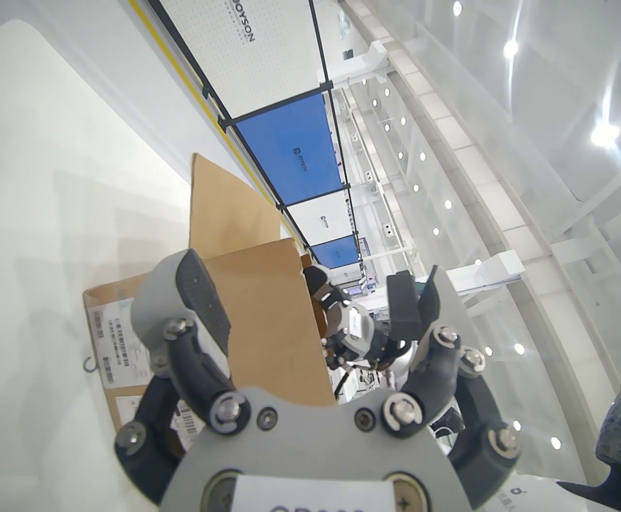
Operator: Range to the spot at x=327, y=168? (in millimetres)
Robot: The camera is 2961 mm from the spot at x=327, y=168.
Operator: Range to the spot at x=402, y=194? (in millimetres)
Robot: The camera is 6973 mm from the spot at x=402, y=194.
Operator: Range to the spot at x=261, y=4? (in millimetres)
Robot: The camera is 1567 mm from the spot at x=261, y=4.
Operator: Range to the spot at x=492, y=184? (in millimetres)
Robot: The camera is 4734 mm from the spot at x=492, y=184.
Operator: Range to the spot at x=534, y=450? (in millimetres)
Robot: The camera is 4199 mm from the spot at x=534, y=450.
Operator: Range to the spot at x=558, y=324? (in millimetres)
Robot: The camera is 3825 mm from the spot at x=558, y=324.
